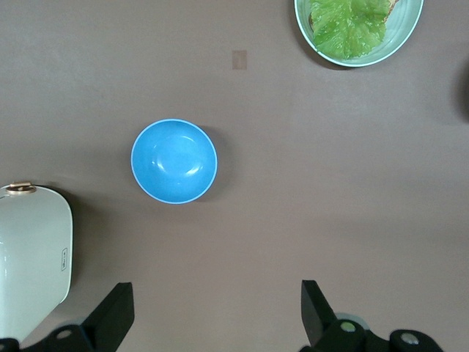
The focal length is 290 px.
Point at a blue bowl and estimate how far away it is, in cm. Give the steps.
Position in the image: (173, 159)
Opposite edges: (131, 161), (217, 161)
Size in pixels = 217 - 131 = 86 px
Actual size ≈ 13.5 cm
Distance = focal length × actual size / size in pixels = 290 × 13.5 / 86 = 45.5 cm
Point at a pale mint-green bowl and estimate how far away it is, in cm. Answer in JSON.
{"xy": [403, 20], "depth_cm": 44.9}
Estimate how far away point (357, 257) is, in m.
0.545
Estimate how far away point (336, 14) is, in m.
0.425
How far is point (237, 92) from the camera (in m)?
0.478
